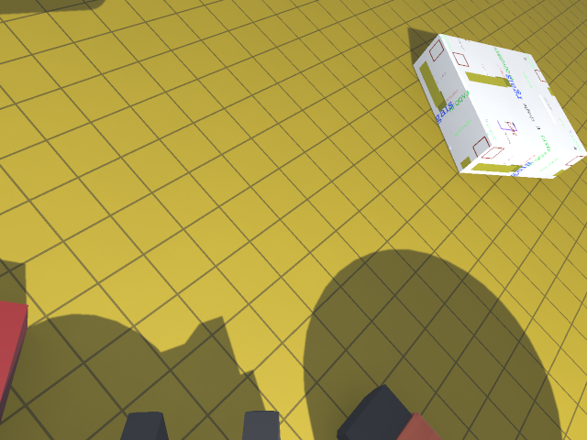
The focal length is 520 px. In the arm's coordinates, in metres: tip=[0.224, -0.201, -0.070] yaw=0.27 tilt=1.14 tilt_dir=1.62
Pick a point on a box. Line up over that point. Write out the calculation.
Box: at (496, 110)
Going straight down, the gripper lands: below the image
Error right in the image ≈ 0.129 m
Error up in the image ≈ 0.151 m
Image right, in the arm's axes = (cos(yaw), sin(yaw)) = (cos(0.27), sin(0.27)) = (0.964, 0.267)
Image up, in the arm's axes = (-sin(yaw), cos(yaw)) = (-0.267, 0.964)
Move = error right * image right + error up * image up = 0.129 * (0.964, 0.267) + 0.151 * (-0.267, 0.964) = (0.084, 0.180) m
New position = tip + move = (0.224, -0.201) + (0.084, 0.180) = (0.308, -0.021) m
Distance to move = sqrt(0.084^2 + 0.180^2) = 0.199 m
Lined up to begin with (within 0.02 m)? 0.199 >= 0.02, so no
